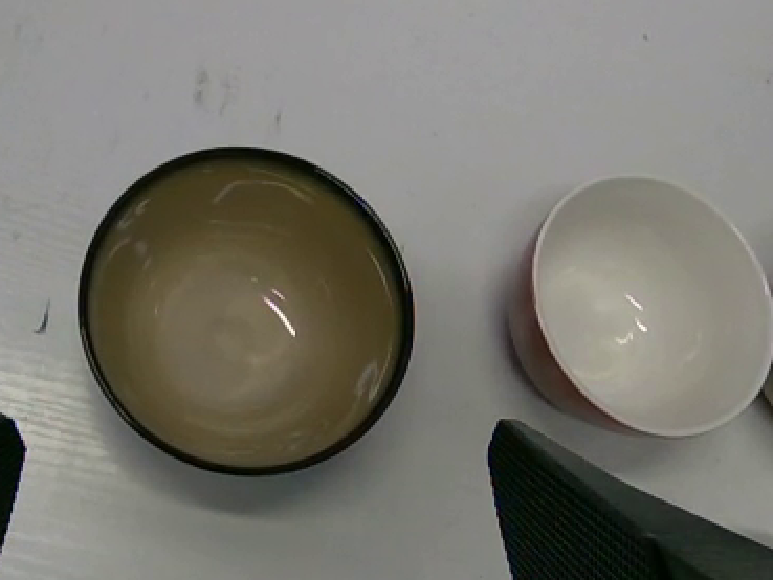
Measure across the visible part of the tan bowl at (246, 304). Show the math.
Actual size ≈ 12.3 cm
Edge pixels: (78, 310), (413, 310)
Apparent size = 413 - 78 = 335 px
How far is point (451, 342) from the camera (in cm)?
38.4
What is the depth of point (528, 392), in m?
0.387
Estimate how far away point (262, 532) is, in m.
0.343
